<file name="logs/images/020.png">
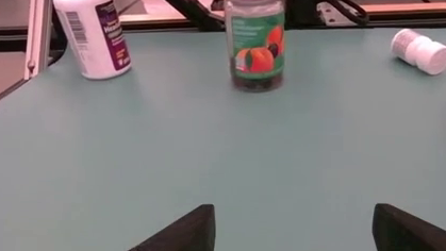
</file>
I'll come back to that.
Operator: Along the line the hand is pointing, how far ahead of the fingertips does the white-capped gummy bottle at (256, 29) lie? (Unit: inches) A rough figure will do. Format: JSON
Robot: {"result_in": 10}
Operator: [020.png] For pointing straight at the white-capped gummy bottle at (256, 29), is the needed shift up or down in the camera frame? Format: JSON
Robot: {"result": "up"}
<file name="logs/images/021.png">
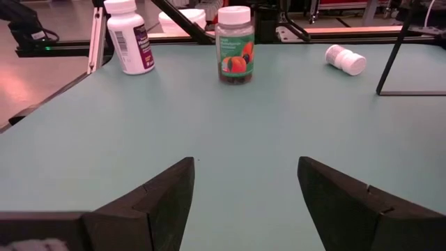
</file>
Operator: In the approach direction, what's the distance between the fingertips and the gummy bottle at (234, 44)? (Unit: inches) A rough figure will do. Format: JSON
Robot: {"result_in": 10}
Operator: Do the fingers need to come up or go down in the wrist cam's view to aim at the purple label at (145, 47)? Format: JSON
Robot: {"result": "up"}
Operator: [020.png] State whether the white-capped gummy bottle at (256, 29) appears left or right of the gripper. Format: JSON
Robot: {"result": "left"}
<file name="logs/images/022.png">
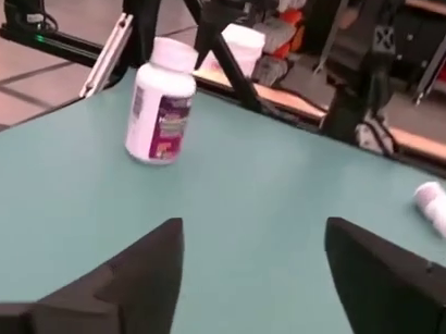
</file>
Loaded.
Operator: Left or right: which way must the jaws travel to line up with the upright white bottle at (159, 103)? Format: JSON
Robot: {"result": "left"}
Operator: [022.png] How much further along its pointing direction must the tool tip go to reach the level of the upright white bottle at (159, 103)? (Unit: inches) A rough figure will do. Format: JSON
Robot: {"result_in": 10}
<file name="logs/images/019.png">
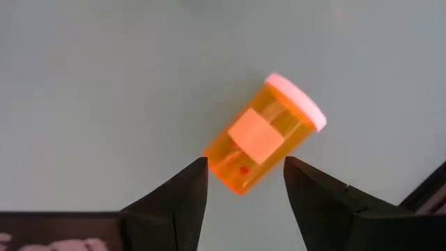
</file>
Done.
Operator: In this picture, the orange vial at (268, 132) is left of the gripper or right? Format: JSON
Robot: {"result": "right"}
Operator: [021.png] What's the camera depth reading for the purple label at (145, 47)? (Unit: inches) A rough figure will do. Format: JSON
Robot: {"result_in": 17}
